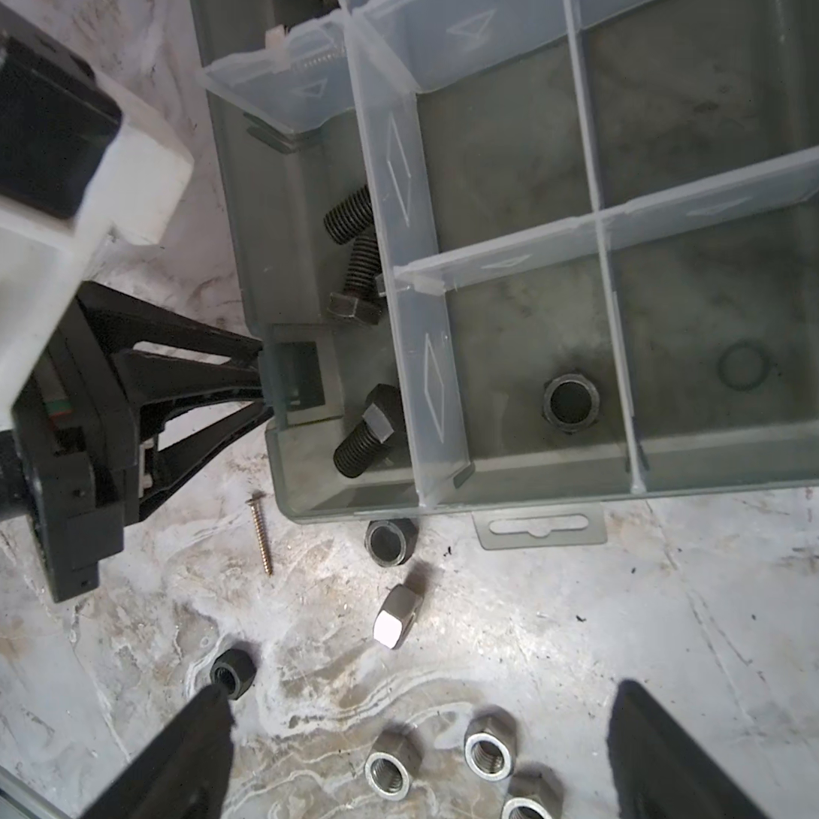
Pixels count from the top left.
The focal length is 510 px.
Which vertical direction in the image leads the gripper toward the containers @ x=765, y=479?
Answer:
Up.
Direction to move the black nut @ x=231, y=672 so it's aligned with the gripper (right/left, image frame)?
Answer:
Right.
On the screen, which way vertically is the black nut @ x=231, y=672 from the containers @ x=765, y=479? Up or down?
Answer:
Down.
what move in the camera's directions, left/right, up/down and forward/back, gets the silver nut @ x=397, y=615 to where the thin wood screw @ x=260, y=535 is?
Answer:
Left: 73 mm, up: 22 mm and forward: 46 mm.
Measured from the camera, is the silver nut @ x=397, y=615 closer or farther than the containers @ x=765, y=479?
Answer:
Farther.
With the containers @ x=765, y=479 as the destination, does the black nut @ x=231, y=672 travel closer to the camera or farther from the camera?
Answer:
Closer.
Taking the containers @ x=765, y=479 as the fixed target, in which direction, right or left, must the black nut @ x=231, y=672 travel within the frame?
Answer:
Right.
